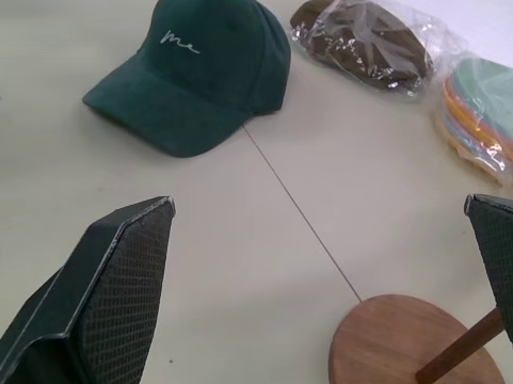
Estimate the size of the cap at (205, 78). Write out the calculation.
Physical size ~ 15.1 cm
Opposite edges: (147, 33), (255, 116)
Size in pixels = sqrt((255 - 147)**2 + (116 - 33)**2) = 136 px
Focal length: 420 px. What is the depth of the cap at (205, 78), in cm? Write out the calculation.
Distance from the camera = focal length * physical size / size in pixels = 420 * 15.1 / 136 = 46.6 cm
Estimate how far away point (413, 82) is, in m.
0.614
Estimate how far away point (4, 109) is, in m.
0.418
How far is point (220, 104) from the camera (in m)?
0.468
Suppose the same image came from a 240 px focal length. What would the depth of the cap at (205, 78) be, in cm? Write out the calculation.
Distance from the camera = focal length * physical size / size in pixels = 240 * 15.1 / 136 = 26.6 cm
